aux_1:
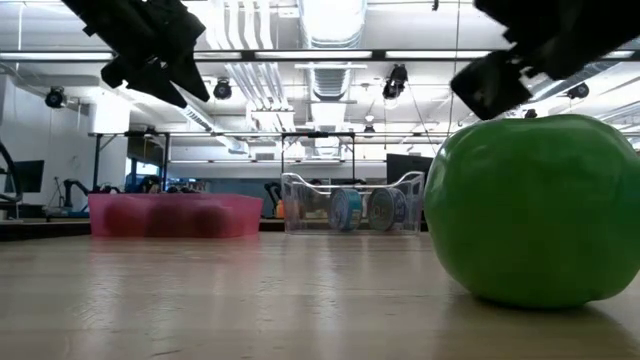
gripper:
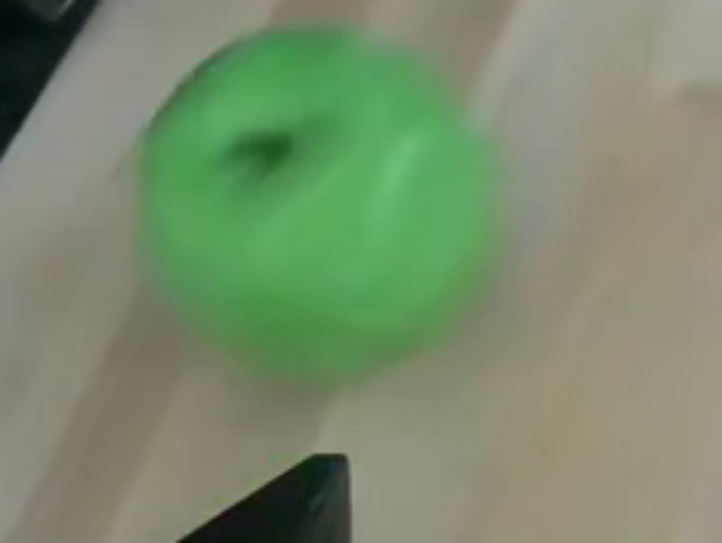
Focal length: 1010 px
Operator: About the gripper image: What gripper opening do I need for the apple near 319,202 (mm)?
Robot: About 74 mm
